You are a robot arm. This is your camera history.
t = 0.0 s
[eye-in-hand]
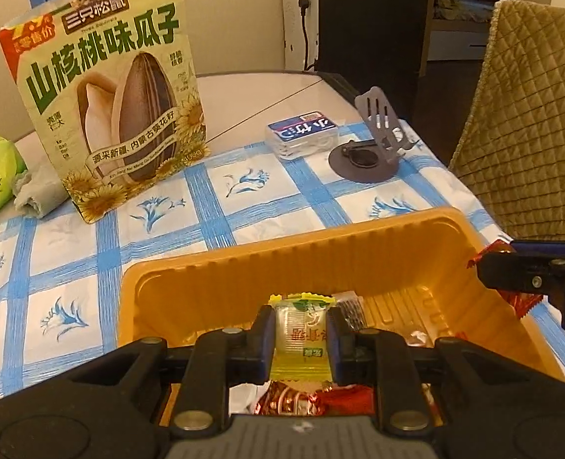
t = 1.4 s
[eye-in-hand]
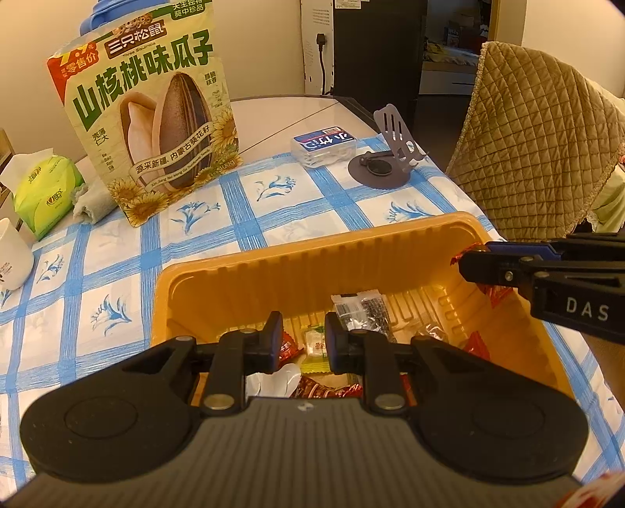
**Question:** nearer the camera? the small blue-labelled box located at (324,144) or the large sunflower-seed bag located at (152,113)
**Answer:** the large sunflower-seed bag

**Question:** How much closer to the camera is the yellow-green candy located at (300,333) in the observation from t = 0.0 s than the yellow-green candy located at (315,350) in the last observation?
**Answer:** 7.9 cm

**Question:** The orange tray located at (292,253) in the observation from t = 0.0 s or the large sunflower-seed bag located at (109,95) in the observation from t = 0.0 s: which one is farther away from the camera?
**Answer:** the large sunflower-seed bag

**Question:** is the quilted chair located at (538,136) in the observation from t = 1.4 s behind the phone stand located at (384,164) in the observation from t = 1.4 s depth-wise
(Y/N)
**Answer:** Y

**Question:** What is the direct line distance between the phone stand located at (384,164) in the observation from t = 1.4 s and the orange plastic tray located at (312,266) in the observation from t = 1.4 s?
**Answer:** 24.3 cm

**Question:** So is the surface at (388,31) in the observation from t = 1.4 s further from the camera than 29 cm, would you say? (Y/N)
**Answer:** Y

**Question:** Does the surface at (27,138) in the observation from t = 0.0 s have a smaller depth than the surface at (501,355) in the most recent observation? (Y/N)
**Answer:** N

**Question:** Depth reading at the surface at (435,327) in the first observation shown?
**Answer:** 28.2 cm

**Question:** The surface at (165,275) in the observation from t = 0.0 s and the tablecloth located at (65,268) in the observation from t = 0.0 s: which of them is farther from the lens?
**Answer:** the tablecloth located at (65,268) in the observation from t = 0.0 s

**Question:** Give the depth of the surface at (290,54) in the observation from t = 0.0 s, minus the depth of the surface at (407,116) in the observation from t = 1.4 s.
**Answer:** 17.6 cm

